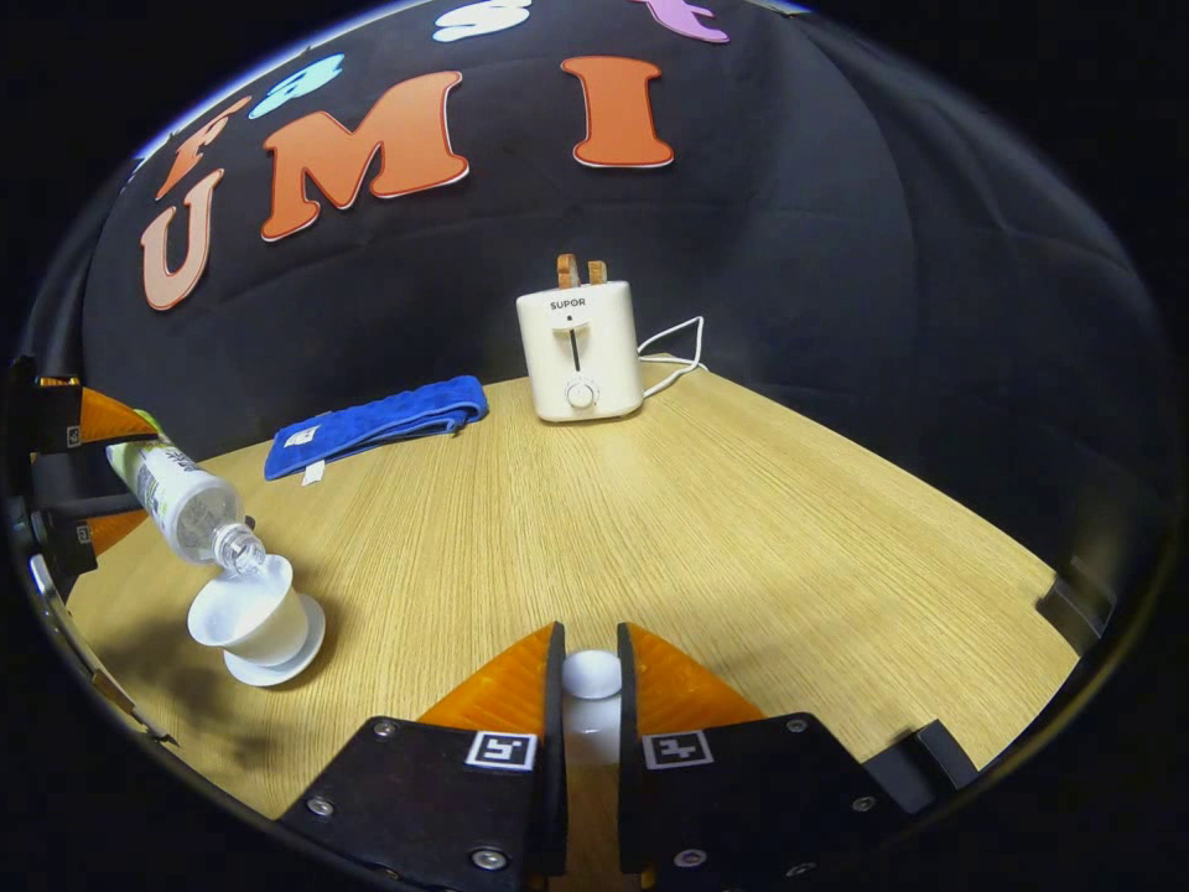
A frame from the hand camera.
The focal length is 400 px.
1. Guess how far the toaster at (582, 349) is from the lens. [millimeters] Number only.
409
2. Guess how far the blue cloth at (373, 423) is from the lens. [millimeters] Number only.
498
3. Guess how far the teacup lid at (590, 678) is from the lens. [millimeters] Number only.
110
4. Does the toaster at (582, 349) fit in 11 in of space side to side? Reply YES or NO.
YES.
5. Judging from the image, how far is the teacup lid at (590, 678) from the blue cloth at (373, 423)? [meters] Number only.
0.507
